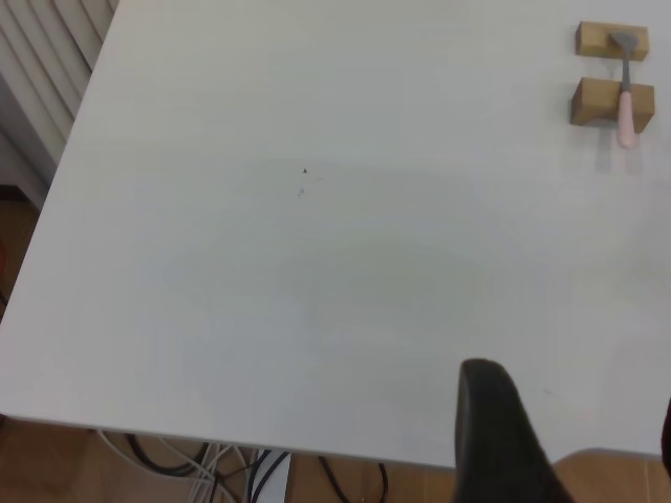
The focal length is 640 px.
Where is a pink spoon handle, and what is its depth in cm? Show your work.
Position in the image: (625, 114)
Endpoints: (625, 91), (625, 148)
Apparent size = 148 − 91 = 57 px
Actual size ≈ 4.8 cm
Distance = focal length × actual size / apparent size = 640 × 4.8 / 57 = 53.9 cm
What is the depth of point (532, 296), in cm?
49.8
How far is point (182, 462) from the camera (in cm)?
150.6
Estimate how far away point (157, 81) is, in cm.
60.5
